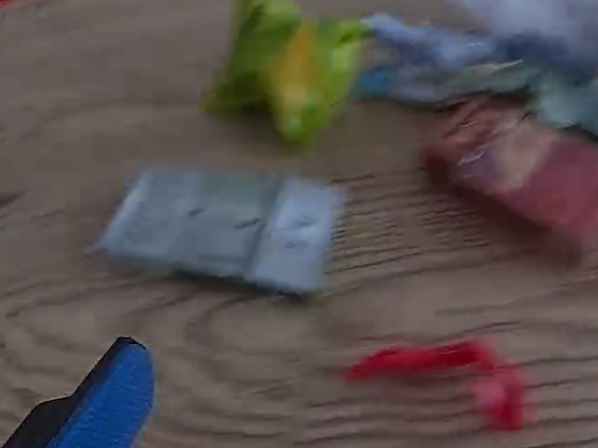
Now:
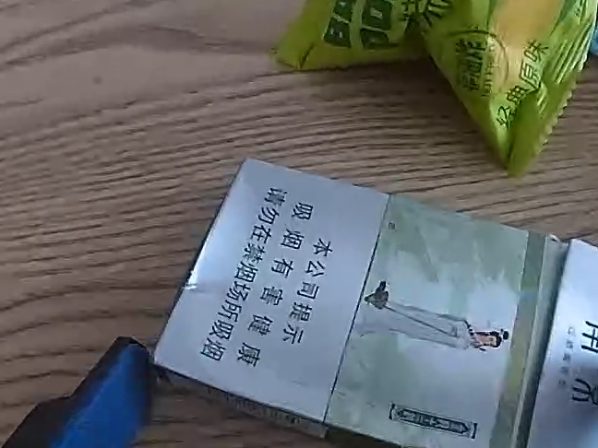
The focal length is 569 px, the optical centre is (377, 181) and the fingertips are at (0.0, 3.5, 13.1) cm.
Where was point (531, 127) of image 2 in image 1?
[310, 129]
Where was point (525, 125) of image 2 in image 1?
[307, 128]
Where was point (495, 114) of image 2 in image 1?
[284, 125]
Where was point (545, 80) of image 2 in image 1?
[320, 105]
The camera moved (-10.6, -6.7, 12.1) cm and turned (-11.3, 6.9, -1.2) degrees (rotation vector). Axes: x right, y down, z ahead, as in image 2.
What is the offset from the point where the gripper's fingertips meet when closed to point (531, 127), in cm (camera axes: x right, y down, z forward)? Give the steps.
Match in image 1: (310, 129)
Lens distortion: small
Corrected for the turn = (310, 129) rotated by (11.3, -6.9, 1.2) degrees = (237, 7)
Shift in x = 237 − 531 = -294 px
Pixels from centre = 237 − 377 = -140 px
Depth = (focal length × move right − pixels from centre × move ahead) ÷ shift = (569 × (-10.6) − (-140) × 12.1) ÷ (-294) = (-6031.4 − (-1694)) ÷ (-294) = -4337.4 ÷ (-294) = 14.8 cm
Right of the camera = (x − centre x) × depth ÷ focal length = (531 − 377) × 14.8 ÷ 569 = 4.0 cm
Down from the camera = (y − centre y) × depth ÷ focal length = (127 − 181) × 14.8 ÷ 569 = -1.4 cm
From the fingertips = (right, down, depth) − fingertips = (4.0, -1.4, 14.8) − (0.0, 3.5, 13.1) = (4.0, -4.9, 1.7) cm
Would closing now pinch that exact spot? no
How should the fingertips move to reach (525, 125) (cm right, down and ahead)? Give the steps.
Match in image 1: (307, 128)
Lens distortion: small
Corrected for the turn = (307, 128) rotated by (11.3, -6.9, 1.2) degrees = (234, 6)
Shift in x = 234 − 525 = -291 px
Pixels from centre = 234 − 377 = -143 px
Depth = (focal length × move right − pixels from centre × move ahead) ÷ shift = (569 × (-10.6) − (-143) × 12.1) ÷ (-291) = (-6031.4 − (-1730.3)) ÷ (-291) = -4301.1 ÷ (-291) = 14.8 cm
Right of the camera ≈ 4.0 cm
Down from the camera ≈ -1.5 cm
From the fingertips = (right, down, depth) − fingertips = (4.0, -1.5, 14.8) − (0.0, 3.5, 13.1) = (4.0, -5.0, 1.7) cm
Would closing now pinch that exact spot? no
